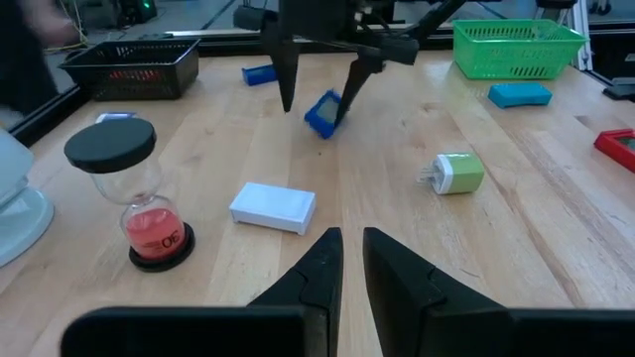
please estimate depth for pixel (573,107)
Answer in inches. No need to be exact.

15 inches.

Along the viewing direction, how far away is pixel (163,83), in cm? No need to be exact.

42 centimeters.

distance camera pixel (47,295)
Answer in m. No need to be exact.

0.21 meters.

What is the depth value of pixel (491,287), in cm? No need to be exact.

21 centimeters.

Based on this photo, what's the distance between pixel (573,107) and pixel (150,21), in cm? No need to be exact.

439 centimeters.

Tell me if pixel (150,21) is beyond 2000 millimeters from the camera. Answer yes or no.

Yes.

